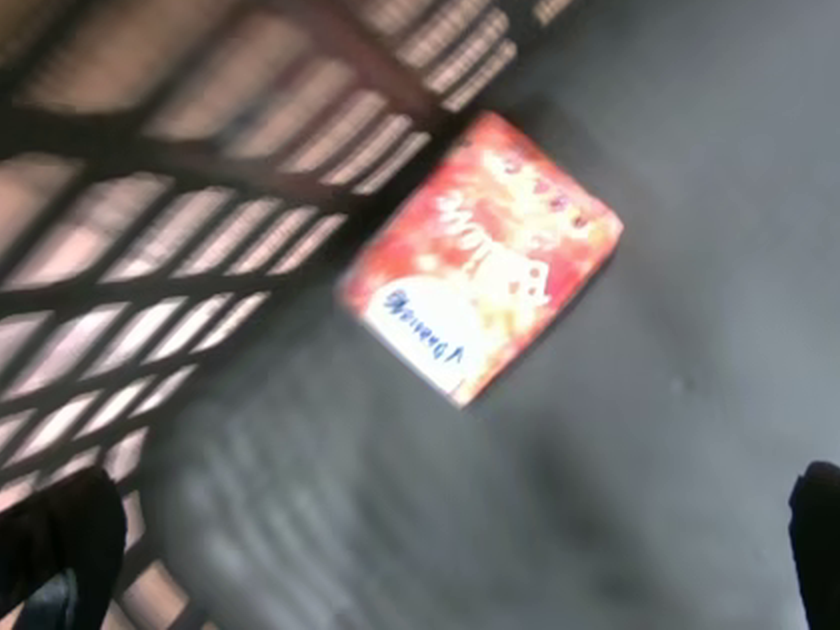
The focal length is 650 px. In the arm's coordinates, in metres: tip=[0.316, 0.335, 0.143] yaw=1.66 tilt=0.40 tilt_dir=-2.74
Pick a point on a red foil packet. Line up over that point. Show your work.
Red foil packet: pixel (485, 257)
Spot straight below the gripper: (501, 358)
Gap right in the picture: about -0.005 m
Gap up in the picture: about 0.031 m
Picture right, in the arm's axes = (cos(yaw), sin(yaw)) = (cos(1.66), sin(1.66)) = (-0.089, 0.996)
Picture up, in the arm's axes = (-sin(yaw), cos(yaw)) = (-0.996, -0.089)
Move = gap right * picture right + gap up * picture up = -0.005 * (-0.089, 0.996) + 0.031 * (-0.996, -0.089) = (-0.030, -0.008) m
New position = tip + move = (0.316, 0.335) + (-0.030, -0.008) = (0.286, 0.327) m
Length of the move = sqrt((-0.030)^2 + (-0.008)^2) = 0.031 m
Lined up before moving (within 0.02 m)? 0.031 >= 0.02, so no
